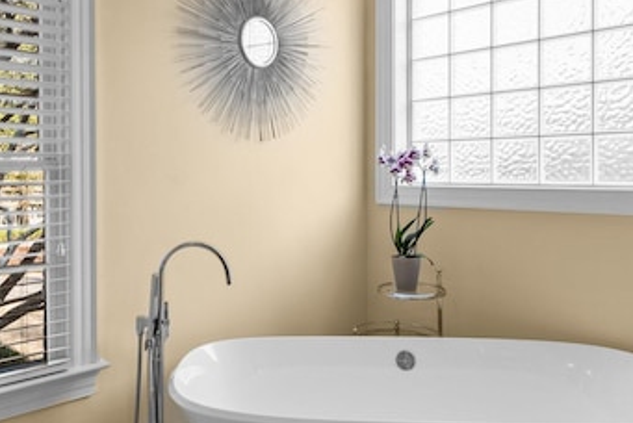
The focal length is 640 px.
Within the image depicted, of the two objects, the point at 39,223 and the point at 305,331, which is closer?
the point at 39,223

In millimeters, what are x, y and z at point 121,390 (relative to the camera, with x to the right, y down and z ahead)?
(-652, 594, 2096)

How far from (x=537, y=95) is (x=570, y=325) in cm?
89

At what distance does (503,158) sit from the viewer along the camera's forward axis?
8.93ft

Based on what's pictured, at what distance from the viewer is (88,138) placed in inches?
76.1

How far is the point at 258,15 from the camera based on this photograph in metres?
2.48

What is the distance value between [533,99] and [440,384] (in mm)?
1172

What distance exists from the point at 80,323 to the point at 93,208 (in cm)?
36

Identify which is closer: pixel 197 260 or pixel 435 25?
pixel 197 260

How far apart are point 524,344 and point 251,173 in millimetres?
1172

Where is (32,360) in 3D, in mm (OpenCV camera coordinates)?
(-876, 460, 1908)

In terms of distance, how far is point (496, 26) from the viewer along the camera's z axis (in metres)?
2.71

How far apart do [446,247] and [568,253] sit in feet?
1.63

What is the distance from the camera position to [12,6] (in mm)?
1744

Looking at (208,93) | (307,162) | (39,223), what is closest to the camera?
(39,223)

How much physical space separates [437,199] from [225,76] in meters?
1.05

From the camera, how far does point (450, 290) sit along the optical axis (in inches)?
110

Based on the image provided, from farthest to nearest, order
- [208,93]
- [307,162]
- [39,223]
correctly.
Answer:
[307,162] → [208,93] → [39,223]

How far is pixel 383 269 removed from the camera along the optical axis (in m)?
3.02

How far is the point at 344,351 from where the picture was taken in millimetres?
2410

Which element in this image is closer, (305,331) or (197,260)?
(197,260)

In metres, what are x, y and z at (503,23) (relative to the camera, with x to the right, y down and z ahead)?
(0.76, -0.78, 2.69)

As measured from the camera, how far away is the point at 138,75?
81.7 inches
